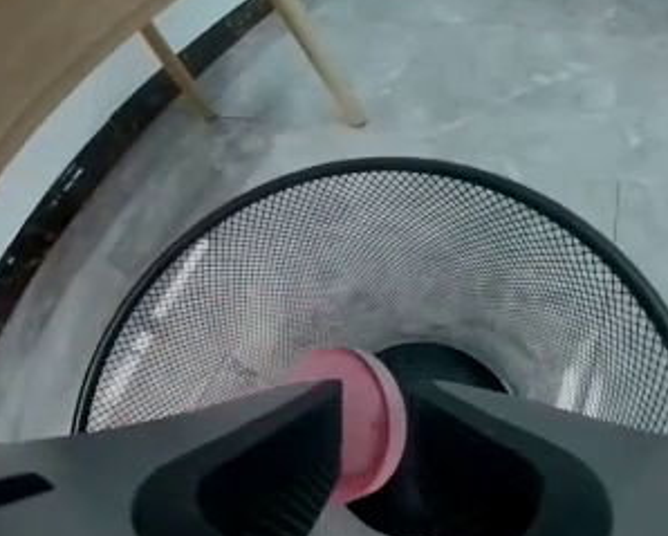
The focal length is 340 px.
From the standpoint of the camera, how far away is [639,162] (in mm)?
345

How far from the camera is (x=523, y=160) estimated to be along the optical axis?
1.363ft

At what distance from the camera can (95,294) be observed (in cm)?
61.0

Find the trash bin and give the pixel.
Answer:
(337, 281)

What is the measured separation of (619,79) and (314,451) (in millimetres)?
698

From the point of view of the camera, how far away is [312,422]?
10.0 cm

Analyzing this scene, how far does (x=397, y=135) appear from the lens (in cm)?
51.8

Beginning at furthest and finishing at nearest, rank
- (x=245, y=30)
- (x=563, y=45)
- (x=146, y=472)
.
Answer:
(x=245, y=30) > (x=563, y=45) > (x=146, y=472)

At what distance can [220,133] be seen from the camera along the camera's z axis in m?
0.71

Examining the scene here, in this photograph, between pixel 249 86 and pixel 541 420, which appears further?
pixel 249 86

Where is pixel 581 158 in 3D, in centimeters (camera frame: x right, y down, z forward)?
(34.7, -14.6, 38.3)

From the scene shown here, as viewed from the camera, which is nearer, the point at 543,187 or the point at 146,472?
the point at 146,472

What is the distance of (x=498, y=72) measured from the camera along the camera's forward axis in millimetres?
509

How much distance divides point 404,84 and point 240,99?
0.41 metres

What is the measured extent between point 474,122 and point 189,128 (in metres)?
0.67

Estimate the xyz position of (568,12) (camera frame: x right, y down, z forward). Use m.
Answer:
(0.530, -0.574, 0.527)

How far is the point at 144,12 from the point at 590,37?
2.547 feet

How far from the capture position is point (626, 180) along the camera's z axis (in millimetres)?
345
